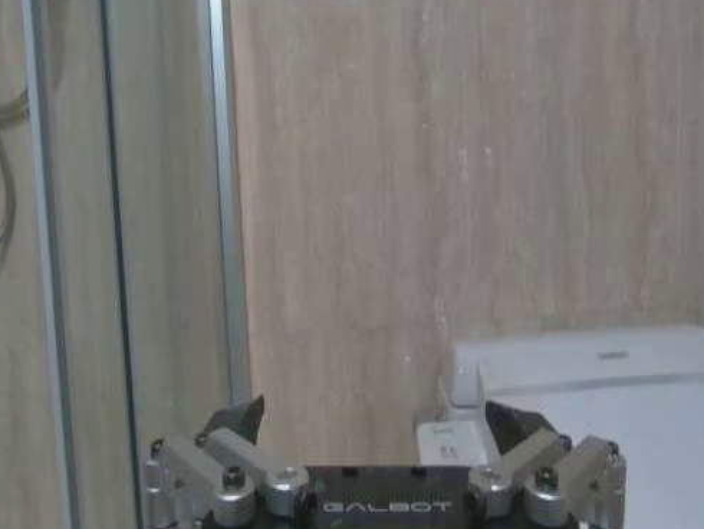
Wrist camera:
<question>Find the depth of the surface at (316, 39). Give it in mm. Digits only.</question>
<answer>862</answer>
<question>Find the depth of the surface at (466, 160). Give it in mm. Digits only.</question>
<answer>860</answer>
<question>Find the depth of the surface at (147, 242). Give it in mm. Digits only.</question>
<answer>554</answer>
<question>Find the depth of the surface at (81, 342). Give it in mm. Digits only.</question>
<answer>410</answer>
